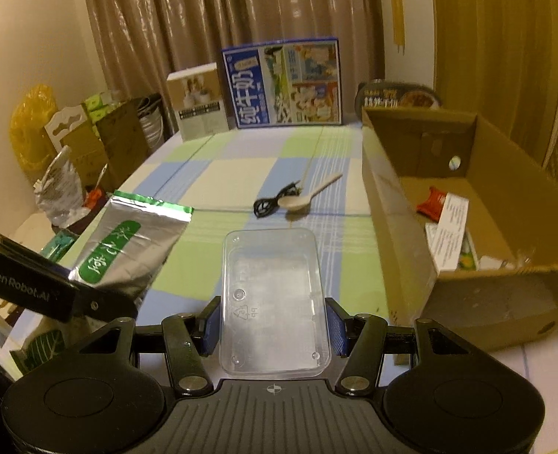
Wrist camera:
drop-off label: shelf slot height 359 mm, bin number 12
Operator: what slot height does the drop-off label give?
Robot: the label gives a shelf slot height of 359 mm.
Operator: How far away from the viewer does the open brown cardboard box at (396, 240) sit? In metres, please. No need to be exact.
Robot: 0.23
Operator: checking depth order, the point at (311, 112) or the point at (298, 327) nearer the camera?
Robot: point at (298, 327)
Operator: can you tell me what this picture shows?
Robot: it shows a table with a pastel striped cloth, a wooden spoon and some boxes on it, with black robot parts in front and curtains behind.
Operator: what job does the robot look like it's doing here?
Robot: it seems to be handling and sorting household items on a table, maybe to pack them up.
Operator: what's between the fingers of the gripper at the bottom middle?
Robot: a whitish plastic container or lid
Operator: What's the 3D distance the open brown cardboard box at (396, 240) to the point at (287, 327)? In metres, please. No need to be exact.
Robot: 0.15
